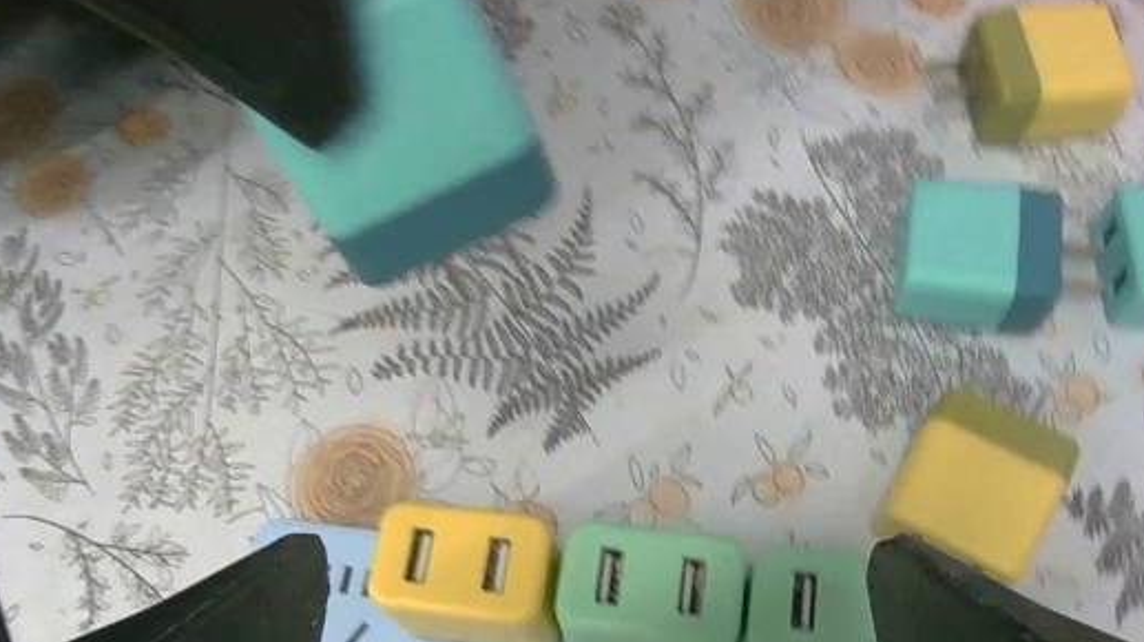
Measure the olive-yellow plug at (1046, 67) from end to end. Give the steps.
Real span ~ 4.6 cm
Endpoints: (1039, 5), (1055, 143)
Apparent span = sqrt((1055 - 1039)**2 + (143 - 5)**2) = 139 px
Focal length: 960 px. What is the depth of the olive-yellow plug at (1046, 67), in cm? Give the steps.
Depth = focal length * real span / apparent span = 960 * 4.6 / 139 = 31.8 cm
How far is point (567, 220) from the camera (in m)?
0.33
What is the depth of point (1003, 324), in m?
0.29
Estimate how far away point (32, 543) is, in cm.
30.1
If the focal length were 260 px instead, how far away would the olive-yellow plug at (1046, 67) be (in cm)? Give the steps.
Depth = focal length * real span / apparent span = 260 * 4.6 / 139 = 8.6 cm
